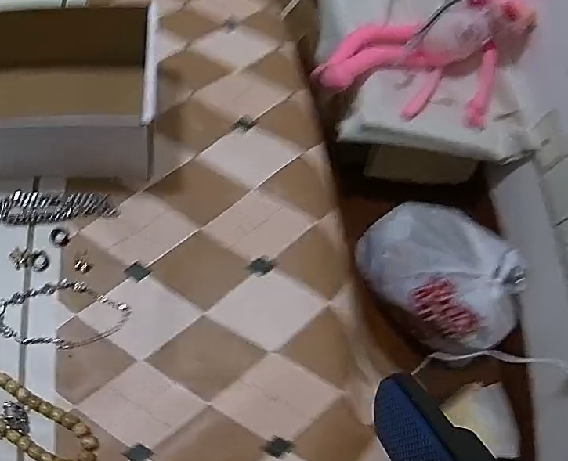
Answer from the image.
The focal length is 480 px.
<question>What's the distance from my viewpoint to the surface at (372, 294), in inches? Digits only.</question>
<answer>32.8</answer>
<question>What depth would a depth sensor at the camera report for the surface at (448, 387), in inches? Digits only.</question>
<answer>30.3</answer>
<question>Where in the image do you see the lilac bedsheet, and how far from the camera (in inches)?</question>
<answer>Can't see any lilac bedsheet.</answer>
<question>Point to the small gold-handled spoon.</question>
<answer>Not visible.</answer>
